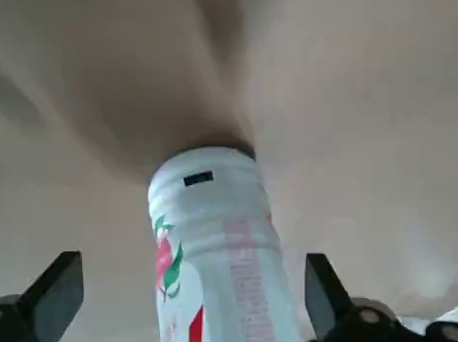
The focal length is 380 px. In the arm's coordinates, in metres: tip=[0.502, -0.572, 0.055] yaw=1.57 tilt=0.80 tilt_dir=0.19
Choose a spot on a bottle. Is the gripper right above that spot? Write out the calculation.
Bottle: at (221, 266)
Going straight down, the gripper lands at: (181, 160)
Offset right in the image ≈ 0.010 m
Offset up in the image ≈ -0.004 m
Image right, in the arm's axes = (cos(yaw), sin(yaw)) = (cos(1.57), sin(1.57)) = (0.001, 1.000)
Image up, in the arm's axes = (-sin(yaw), cos(yaw)) = (-1.000, 0.001)
Move = offset right * image right + offset up * image up = 0.010 * (0.001, 1.000) + (-0.004) * (-1.000, 0.001) = (0.004, 0.010) m
Goal = tip + move = (0.502, -0.572) + (0.004, 0.010) = (0.506, -0.562) m
Length of the move = sqrt(0.004^2 + 0.010^2) = 0.011 m
Lined up (within 0.02 m)? 0.011 < 0.02, so yes
